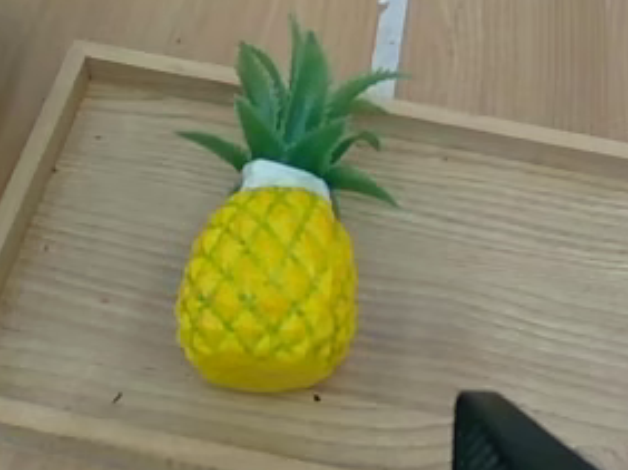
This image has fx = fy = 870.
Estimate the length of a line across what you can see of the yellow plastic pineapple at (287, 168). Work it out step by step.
Actual size ~ 13.0 cm
Edge pixels: (279, 389), (294, 22)
Apparent size = sqrt((294 - 279)**2 + (389 - 22)**2) = 367 px
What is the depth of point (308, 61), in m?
0.304
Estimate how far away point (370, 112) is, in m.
0.349
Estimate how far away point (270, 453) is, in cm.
28.6
